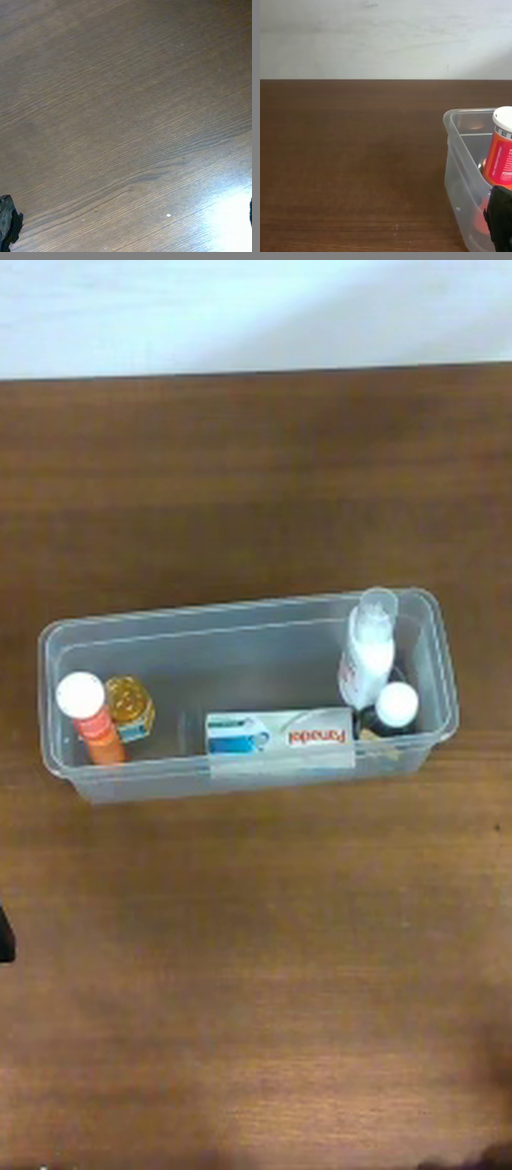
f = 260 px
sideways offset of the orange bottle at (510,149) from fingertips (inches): right 4.5
